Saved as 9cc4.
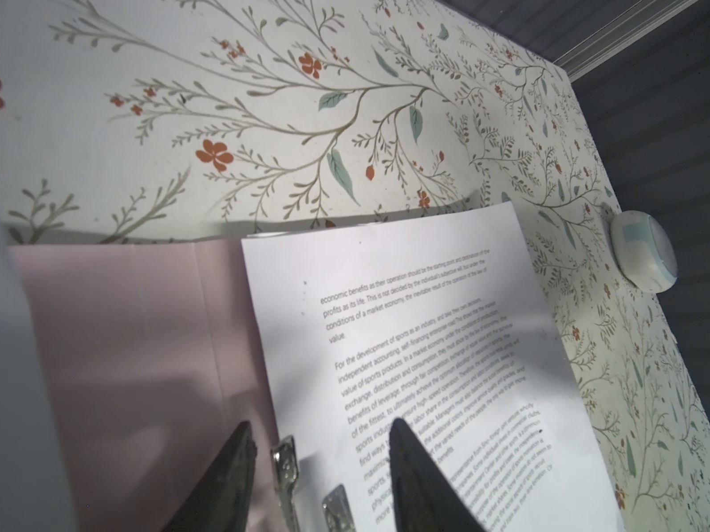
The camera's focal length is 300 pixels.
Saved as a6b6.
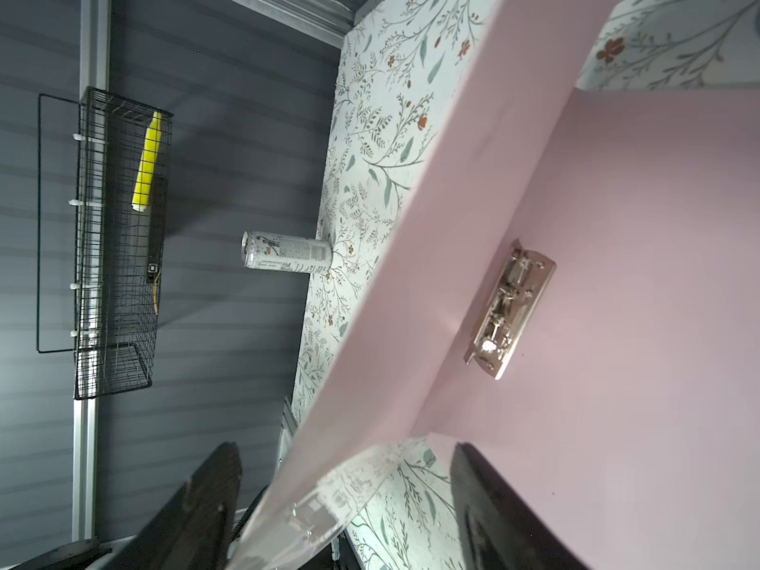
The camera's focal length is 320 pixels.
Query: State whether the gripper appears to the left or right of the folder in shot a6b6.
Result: left
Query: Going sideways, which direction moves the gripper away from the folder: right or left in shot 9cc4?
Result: right
